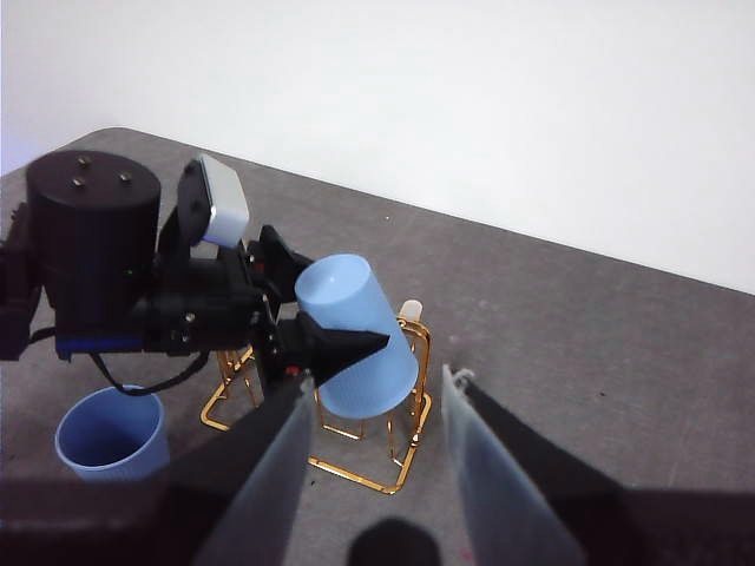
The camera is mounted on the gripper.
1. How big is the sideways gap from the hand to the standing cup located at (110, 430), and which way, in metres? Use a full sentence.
To be in line with the standing cup located at (110, 430), the fingertips should slide 0.250 metres to the left.
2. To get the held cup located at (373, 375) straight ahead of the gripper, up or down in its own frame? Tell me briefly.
It's down.
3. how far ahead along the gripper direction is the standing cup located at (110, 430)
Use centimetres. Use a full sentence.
The remaining forward travel before the fingers are even with the standing cup located at (110, 430) is 28.8 centimetres.
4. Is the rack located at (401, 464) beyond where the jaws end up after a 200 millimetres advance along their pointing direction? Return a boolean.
True
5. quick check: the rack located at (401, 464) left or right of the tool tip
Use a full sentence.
With the gripper as reference, the rack located at (401, 464) sits to the right.
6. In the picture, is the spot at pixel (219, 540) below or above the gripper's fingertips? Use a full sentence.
In the picture, the spot at pixel (219, 540) is below the gripper's fingertips.
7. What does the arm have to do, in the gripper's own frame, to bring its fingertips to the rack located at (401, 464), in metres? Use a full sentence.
You'd move 0.016 metres to the right, 0.297 metres down and 0.322 metres forward.
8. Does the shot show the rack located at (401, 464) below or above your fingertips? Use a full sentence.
The rack located at (401, 464) appears below the fingertips in the shot.
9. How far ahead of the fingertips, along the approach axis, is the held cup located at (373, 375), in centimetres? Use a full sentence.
Moving straight along its axis, the tool tip reaches the level of the held cup located at (373, 375) after 22.0 centimetres.
